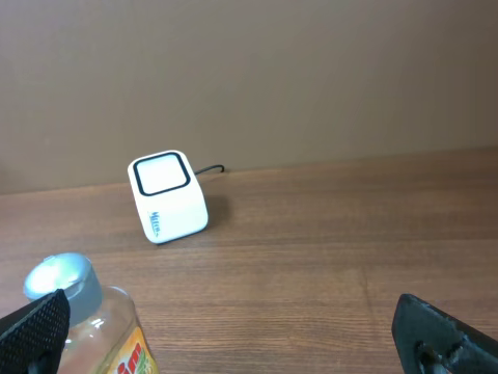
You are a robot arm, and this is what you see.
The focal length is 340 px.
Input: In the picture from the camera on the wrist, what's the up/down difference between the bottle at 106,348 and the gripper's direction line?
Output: down: 2.9 inches
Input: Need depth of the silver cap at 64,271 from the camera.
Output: 6.3 inches
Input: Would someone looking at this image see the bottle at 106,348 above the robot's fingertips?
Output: no
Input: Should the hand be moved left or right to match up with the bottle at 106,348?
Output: left
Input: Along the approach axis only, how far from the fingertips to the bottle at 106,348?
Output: 1.9 inches
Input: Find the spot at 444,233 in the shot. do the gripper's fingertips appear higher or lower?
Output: lower
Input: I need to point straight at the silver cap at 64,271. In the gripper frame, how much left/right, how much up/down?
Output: left: 3.1 inches / down: 1.3 inches
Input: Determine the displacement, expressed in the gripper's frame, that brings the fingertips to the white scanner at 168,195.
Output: left: 3.4 inches / down: 5.0 inches / forward: 13.1 inches
